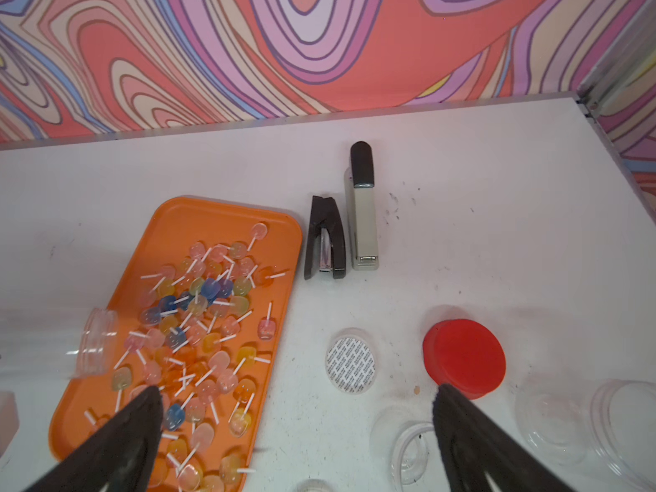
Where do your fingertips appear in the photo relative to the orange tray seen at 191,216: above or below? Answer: In the photo, the fingertips are below the orange tray seen at 191,216.
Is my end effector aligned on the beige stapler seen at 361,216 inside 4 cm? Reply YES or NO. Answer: NO.
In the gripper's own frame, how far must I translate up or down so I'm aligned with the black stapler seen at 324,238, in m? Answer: The TCP, moving up or down in gripper coordinates to center on the black stapler seen at 324,238, needs to go 0.068 m down.
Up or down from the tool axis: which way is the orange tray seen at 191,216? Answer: To aim directly at the orange tray seen at 191,216, the end effector must shift, in its own frame, down.
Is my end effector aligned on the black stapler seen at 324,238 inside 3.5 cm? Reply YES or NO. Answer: NO.
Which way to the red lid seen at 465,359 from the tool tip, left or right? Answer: Easy: right.
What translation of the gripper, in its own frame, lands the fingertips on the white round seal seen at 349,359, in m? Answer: Move the gripper 0.052 m right, 0.159 m down and 0.160 m forward.
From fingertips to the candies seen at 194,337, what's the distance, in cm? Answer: Distance is 27.2 cm.
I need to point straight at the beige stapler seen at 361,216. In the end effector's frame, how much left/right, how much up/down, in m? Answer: The sideways and vertical offset from the gripper's axis to the beige stapler seen at 361,216 is 0.070 m right and 0.039 m down.
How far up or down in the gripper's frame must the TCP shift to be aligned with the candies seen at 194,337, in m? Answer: In the gripper's own frame, the vertical correction needed to align with the candies seen at 194,337 is 0.154 m down.
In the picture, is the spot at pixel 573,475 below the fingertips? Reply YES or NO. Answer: YES.
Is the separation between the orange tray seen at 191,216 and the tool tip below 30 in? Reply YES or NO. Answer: YES.
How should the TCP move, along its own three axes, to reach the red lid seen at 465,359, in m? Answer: The fingertips will meet the red lid seen at 465,359 after a gripper-frame move of 0.158 m right, 0.130 m down and 0.135 m forward.
